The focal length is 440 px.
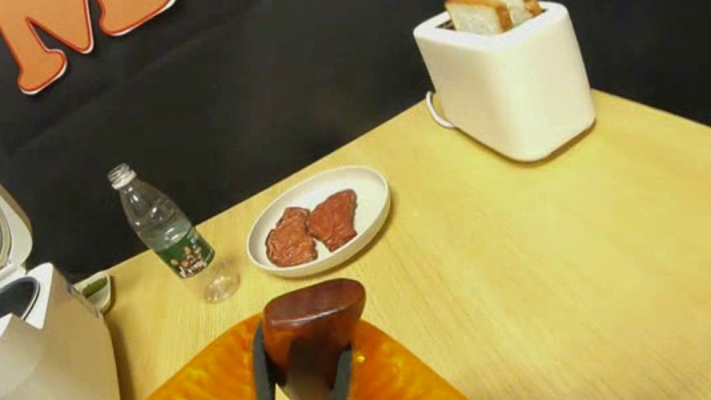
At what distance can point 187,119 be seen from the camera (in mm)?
709

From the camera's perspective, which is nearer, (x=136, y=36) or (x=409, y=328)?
(x=409, y=328)

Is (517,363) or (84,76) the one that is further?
(84,76)

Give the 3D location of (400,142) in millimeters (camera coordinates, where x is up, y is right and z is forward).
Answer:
(99, 69, 652)

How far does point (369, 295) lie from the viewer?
412 mm

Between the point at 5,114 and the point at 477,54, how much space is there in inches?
32.35

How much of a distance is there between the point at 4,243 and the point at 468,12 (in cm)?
67.4

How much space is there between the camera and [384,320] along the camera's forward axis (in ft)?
1.23

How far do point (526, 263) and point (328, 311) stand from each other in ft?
0.95

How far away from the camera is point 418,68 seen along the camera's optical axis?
30.10 inches

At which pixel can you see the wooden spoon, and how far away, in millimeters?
(313, 330), 104 millimeters

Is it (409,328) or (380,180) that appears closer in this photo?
(409,328)

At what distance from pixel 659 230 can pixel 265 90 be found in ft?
2.12

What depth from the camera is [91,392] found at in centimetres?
32.7

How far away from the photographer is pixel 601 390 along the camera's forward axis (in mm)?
220

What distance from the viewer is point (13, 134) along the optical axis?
0.63 m

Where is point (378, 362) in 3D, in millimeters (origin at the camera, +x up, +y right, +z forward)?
(-51, 8, 111)

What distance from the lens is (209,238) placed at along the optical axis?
677 millimetres
